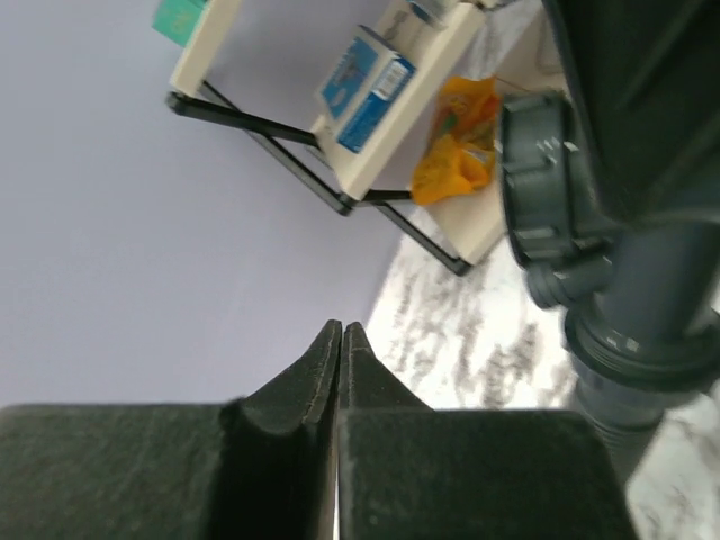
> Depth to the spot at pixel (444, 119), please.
25.3 inches from the camera.
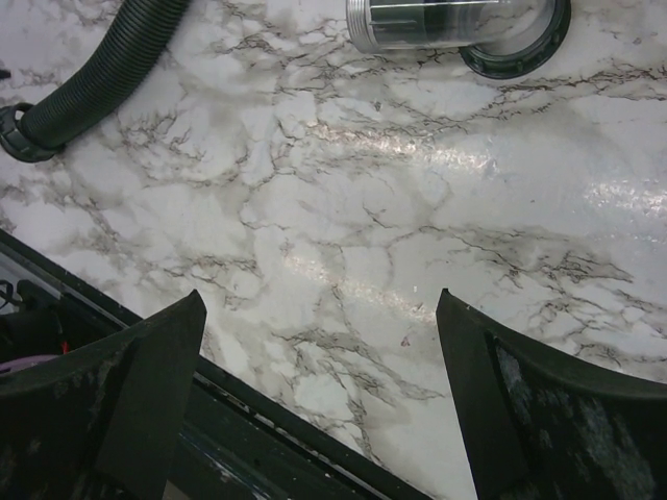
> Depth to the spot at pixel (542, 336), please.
10.7 inches from the camera.
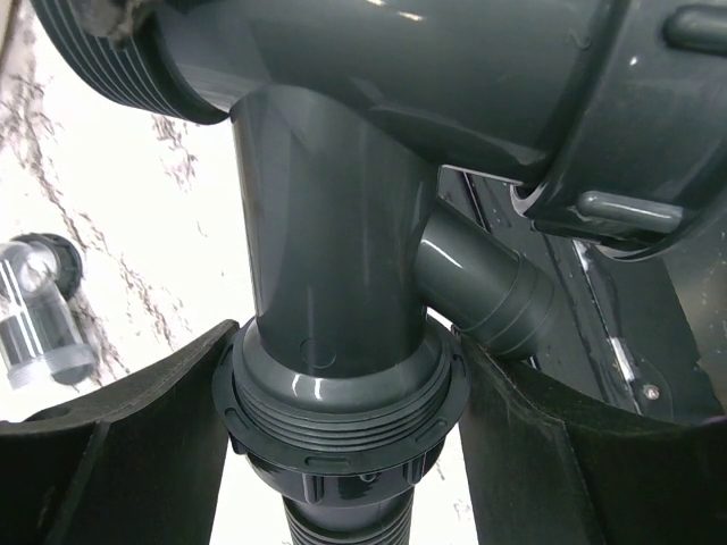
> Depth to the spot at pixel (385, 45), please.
2.5 inches from the camera.
